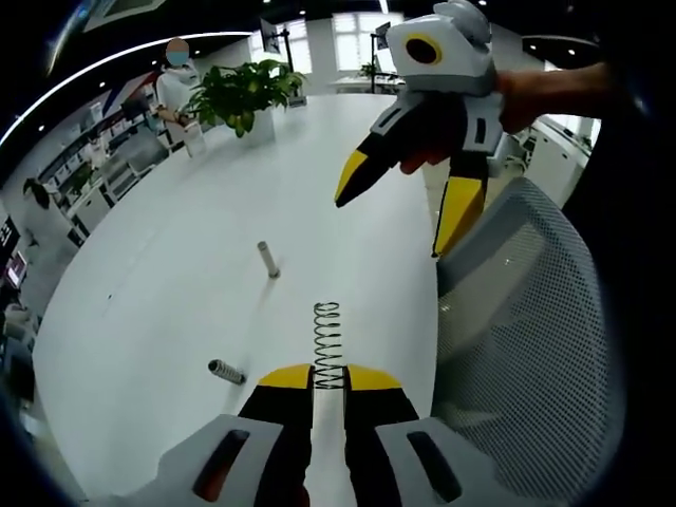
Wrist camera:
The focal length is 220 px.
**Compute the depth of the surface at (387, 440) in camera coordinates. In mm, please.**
Around 47 millimeters

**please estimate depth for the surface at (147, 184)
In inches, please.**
Around 26.2 inches

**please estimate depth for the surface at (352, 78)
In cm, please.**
Around 294.2 centimeters

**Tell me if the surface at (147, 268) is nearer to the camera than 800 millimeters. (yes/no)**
Yes

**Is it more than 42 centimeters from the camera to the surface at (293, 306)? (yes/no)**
No

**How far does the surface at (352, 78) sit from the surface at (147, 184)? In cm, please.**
Around 386.9 centimeters

